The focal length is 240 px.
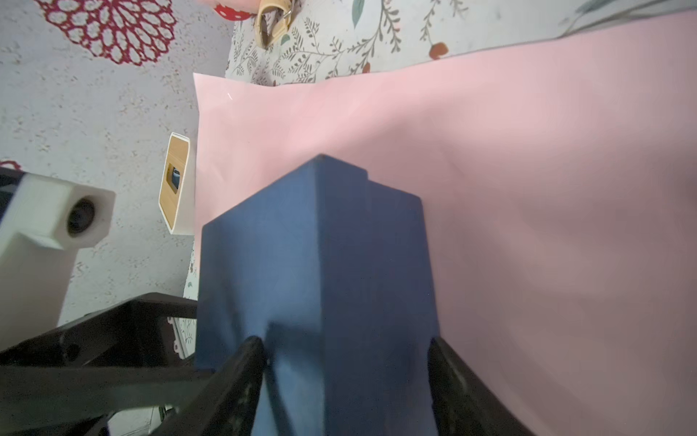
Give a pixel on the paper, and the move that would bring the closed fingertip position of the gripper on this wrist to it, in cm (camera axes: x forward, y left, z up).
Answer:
[529, 189], offset (0.7, -7.7, 5.9)

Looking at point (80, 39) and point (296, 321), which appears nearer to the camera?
point (296, 321)

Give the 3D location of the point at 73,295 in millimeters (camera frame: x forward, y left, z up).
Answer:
(431, 485, -140)

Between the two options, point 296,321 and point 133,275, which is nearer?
point 296,321

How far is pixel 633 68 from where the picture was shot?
85mm

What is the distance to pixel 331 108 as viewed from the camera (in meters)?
0.20

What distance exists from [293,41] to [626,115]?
28.1 cm

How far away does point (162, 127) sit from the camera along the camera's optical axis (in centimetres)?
46.1

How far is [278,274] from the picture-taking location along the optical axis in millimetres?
91

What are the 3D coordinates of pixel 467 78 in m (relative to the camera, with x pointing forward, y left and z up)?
(0.126, -0.063, 0.065)

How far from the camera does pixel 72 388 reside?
0.08 meters

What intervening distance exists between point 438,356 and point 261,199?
9.0 centimetres

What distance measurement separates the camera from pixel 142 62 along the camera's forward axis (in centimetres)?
42.4

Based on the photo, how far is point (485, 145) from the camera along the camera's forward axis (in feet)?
0.38

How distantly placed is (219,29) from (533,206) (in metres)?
0.61

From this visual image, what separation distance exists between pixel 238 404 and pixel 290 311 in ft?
0.09

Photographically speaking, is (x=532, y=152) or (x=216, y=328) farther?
(x=216, y=328)

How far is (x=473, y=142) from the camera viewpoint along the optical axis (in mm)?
120
